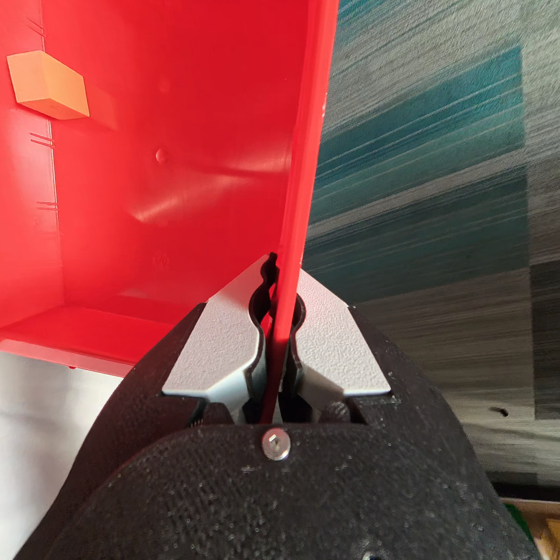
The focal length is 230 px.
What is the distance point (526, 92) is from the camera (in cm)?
74.5

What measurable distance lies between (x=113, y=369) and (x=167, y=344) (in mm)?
107

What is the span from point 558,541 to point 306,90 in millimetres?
2422

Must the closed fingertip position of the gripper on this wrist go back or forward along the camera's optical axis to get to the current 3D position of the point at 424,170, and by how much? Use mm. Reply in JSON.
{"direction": "forward", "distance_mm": 746}

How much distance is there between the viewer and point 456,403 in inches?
52.02

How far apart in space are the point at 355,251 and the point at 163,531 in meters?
1.138

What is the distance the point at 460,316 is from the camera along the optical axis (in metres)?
1.107

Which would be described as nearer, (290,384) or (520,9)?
(290,384)

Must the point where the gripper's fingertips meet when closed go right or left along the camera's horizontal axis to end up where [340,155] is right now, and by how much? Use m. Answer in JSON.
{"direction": "right", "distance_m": 0.245}

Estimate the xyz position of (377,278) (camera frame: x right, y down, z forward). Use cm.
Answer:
(46.9, -0.9, 112.8)

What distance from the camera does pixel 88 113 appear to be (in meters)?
0.167

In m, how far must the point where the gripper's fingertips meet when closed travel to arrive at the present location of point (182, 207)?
0.085

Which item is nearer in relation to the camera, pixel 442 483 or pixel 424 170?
pixel 442 483

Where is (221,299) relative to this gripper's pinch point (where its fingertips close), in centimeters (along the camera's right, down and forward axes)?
(-2.3, 2.1, -5.5)

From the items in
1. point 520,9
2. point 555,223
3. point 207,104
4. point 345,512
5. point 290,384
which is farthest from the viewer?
point 555,223

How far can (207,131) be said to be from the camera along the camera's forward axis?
0.163m

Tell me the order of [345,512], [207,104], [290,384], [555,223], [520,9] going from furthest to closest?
[555,223], [520,9], [207,104], [290,384], [345,512]

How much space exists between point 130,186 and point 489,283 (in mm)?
1320

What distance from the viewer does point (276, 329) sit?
3.50 inches

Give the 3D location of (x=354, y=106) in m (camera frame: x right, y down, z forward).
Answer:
(0.275, -0.643, 0.868)

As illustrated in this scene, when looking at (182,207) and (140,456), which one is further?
(182,207)

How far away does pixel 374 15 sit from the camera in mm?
754

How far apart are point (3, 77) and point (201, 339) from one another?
0.209 metres

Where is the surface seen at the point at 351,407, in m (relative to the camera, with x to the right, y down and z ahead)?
(0.019, 0.033, 0.062)

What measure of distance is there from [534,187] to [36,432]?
4.504ft

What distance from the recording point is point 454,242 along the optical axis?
0.980m

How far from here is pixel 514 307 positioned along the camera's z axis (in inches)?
40.55
